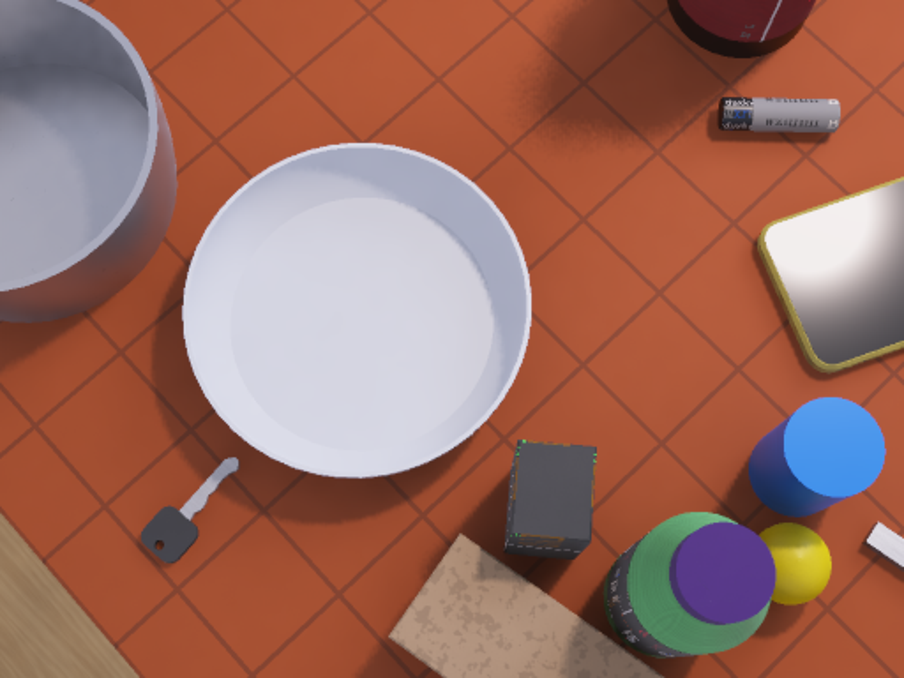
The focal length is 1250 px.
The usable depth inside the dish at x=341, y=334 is 0.024 m.
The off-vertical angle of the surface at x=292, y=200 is 42°.
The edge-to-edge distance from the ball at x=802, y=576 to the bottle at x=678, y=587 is 0.010 m.
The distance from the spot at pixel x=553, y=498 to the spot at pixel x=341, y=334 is 0.130 m.
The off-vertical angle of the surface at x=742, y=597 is 90°.
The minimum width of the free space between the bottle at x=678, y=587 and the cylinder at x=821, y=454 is 0.034 m.
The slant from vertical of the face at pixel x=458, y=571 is 90°.
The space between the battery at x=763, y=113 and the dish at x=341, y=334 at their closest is 0.108 m.
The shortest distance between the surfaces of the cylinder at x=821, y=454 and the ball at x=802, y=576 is 0.005 m.
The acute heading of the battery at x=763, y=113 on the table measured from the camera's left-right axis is 2°.
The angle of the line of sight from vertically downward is 15°.
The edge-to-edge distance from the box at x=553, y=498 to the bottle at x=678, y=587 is 0.014 m.
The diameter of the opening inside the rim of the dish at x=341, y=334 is 0.136 m.
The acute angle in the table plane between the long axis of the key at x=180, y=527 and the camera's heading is 41°.
